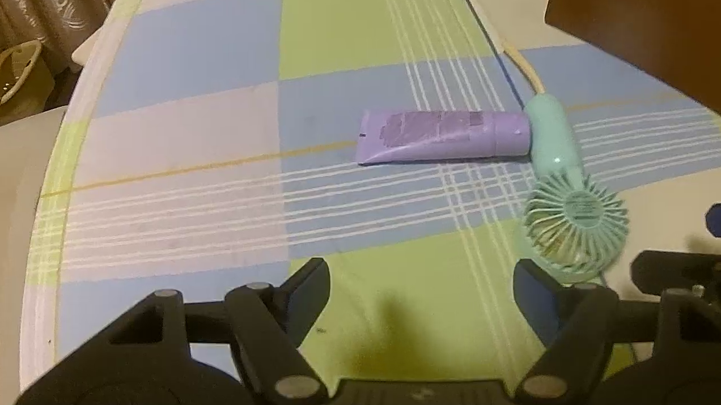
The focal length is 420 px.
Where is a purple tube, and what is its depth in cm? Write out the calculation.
Pixel: (391, 135)
Opposite edges: (359, 137), (530, 137)
Size in the image = 530 - 359 = 171 px
Actual size: about 11.1 cm
Distance = focal length * actual size / size in the image = 420 * 11.1 / 171 = 27.3 cm
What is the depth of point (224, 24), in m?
0.346
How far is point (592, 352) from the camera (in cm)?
6.8
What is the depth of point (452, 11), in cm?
37.0
